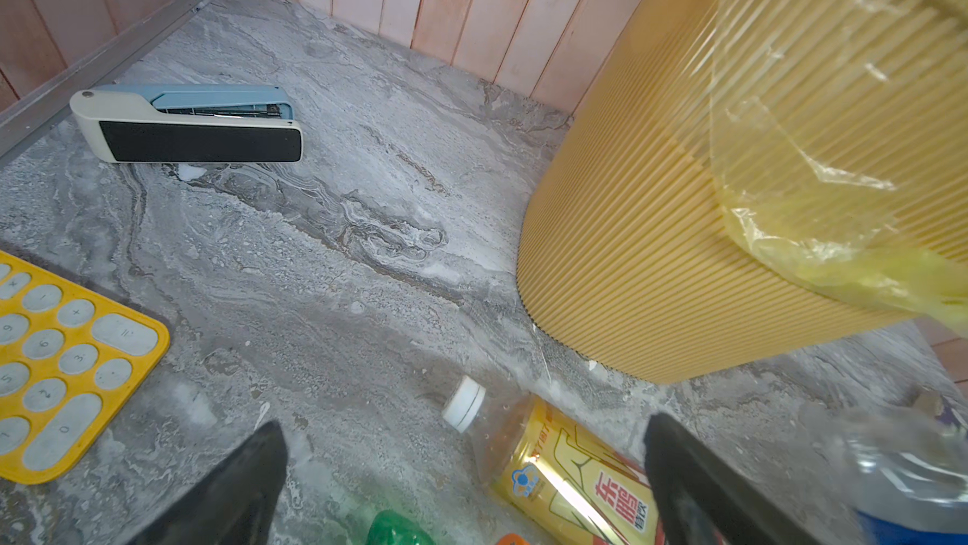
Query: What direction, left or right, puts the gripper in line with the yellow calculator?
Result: left
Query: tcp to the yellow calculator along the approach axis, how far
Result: 99 mm
